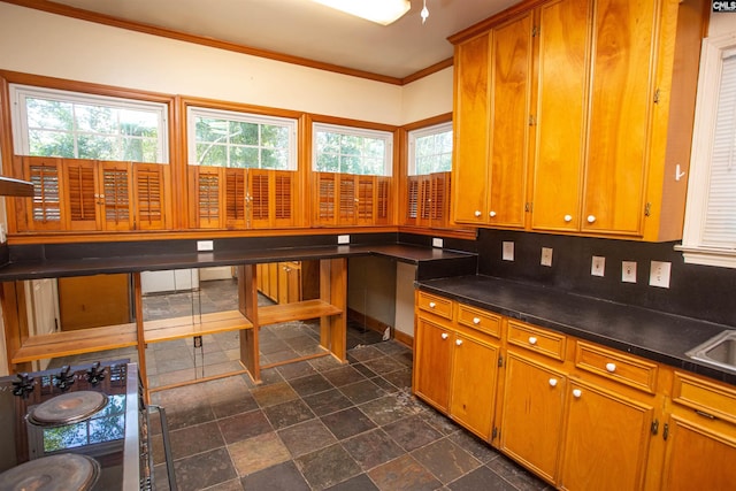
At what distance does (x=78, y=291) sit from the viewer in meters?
3.70

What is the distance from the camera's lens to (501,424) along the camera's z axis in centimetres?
212

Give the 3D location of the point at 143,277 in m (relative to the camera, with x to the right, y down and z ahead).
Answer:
(-1.70, 0.24, 2.88)

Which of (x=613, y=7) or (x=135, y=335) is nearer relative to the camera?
(x=613, y=7)

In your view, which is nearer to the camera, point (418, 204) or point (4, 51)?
point (4, 51)

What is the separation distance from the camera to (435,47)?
3.04m

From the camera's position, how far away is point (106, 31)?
264 cm

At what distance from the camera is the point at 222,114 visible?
312 cm

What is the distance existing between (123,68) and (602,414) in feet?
11.7

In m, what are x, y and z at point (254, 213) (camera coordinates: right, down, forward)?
(-0.96, -0.27, 3.24)

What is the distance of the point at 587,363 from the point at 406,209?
242 cm

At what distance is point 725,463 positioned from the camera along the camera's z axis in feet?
4.37

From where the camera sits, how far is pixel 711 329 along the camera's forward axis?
172cm

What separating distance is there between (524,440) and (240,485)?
4.91 feet

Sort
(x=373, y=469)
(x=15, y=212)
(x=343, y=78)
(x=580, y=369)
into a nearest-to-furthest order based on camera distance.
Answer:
(x=580, y=369)
(x=373, y=469)
(x=15, y=212)
(x=343, y=78)

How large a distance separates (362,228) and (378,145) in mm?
878

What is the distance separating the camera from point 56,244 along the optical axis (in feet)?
8.57

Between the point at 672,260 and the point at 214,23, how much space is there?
319cm

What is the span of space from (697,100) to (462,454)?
219 cm

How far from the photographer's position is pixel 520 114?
90.7 inches

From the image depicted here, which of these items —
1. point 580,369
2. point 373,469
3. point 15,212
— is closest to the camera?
point 580,369

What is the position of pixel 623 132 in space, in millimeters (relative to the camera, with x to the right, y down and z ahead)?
(1228, -541, 1828)

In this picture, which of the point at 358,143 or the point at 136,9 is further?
the point at 358,143
